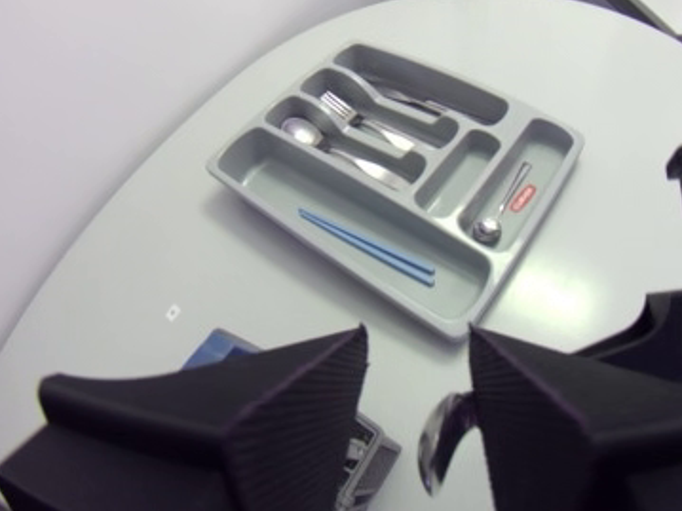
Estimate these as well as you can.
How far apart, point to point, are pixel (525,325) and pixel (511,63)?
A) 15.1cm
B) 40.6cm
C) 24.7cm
B
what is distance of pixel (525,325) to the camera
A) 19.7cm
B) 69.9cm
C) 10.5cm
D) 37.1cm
D
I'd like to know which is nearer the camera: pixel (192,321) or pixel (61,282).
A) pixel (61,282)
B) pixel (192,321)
B
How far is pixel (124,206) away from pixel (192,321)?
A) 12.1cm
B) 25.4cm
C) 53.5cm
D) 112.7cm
B
